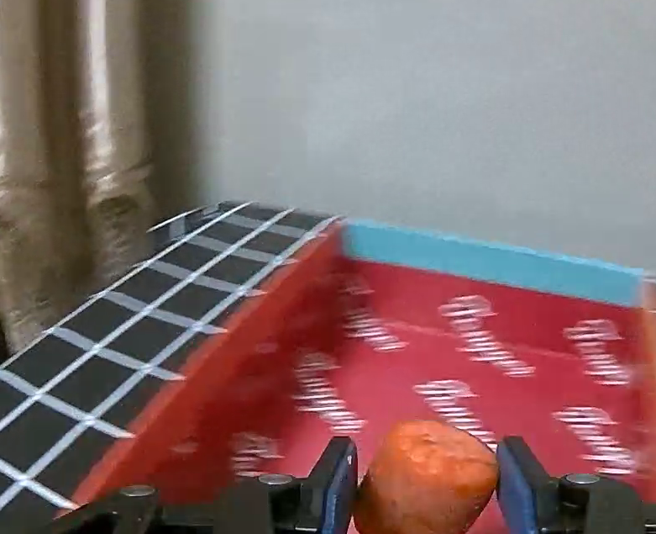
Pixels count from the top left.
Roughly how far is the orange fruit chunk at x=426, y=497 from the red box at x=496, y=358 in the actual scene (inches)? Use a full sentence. Measured point to point, the orange fruit chunk at x=426, y=497 and the red box at x=496, y=358 are 8.1 inches apart.
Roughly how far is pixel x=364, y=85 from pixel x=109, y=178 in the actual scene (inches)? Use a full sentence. Measured point to point, pixel x=364, y=85 and pixel x=109, y=178 are 9.4 inches apart.
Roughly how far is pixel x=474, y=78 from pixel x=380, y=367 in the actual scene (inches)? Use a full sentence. Measured point to point, pixel x=474, y=78 and pixel x=380, y=367 are 10.2 inches apart.
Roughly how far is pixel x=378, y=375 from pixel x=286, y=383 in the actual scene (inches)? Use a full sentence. Measured point to point, pixel x=378, y=375 and pixel x=286, y=383 are 1.9 inches apart.
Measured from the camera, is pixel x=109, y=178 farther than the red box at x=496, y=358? Yes
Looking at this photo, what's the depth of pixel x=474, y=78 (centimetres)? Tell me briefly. The z-distance from the camera to pixel x=474, y=78 is 46.0 centimetres.
